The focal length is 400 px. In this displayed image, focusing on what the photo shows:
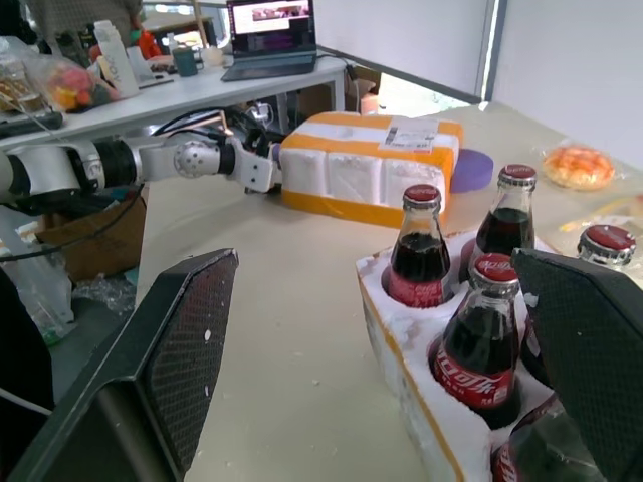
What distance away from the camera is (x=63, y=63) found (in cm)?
123.1

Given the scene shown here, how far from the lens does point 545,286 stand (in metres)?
0.088

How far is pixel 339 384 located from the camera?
372 millimetres

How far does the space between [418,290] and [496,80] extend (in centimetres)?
92.3

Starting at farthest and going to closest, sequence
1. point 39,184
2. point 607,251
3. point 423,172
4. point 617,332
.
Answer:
point 423,172 > point 39,184 > point 607,251 > point 617,332

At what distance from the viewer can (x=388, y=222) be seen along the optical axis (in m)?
0.557

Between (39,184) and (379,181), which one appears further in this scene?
(379,181)

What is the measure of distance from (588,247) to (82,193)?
1.619 feet

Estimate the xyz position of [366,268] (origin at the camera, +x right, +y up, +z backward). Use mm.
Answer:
(44, -26, -358)

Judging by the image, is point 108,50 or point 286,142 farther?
point 108,50

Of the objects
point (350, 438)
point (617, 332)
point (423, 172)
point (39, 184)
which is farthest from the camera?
point (423, 172)

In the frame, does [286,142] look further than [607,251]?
Yes

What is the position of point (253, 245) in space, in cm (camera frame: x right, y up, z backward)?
(-8.9, -0.8, -55.7)

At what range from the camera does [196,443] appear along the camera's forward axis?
7.3 centimetres

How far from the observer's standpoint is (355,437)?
331 mm

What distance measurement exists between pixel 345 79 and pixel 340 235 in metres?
1.188

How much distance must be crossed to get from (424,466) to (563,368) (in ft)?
0.885

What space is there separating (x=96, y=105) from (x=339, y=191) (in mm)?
1122

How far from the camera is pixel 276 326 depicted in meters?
0.434

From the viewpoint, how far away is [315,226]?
581 mm

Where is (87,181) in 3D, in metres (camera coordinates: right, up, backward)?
(-0.264, 0.068, -0.453)

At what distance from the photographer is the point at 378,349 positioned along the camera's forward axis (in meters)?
0.360

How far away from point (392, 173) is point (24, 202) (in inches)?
16.66
